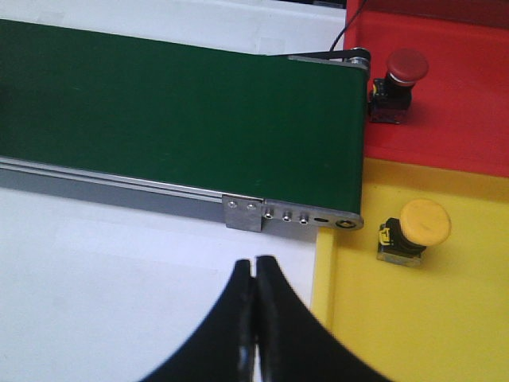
The end effector reaches the yellow tray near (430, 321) with its fingertips after moving 5.8 inches right, 6.2 inches down and 6.9 inches forward.
Ignoring sideways offset, the yellow button near (425, 220) is ahead of the fingertips along the approach axis by 6.8 inches.
The gap from the gripper tips to the red button near (407, 64) is around 12.5 inches.
The off-center distance of the yellow button near (425, 220) from the gripper centerline is 5.0 inches right.
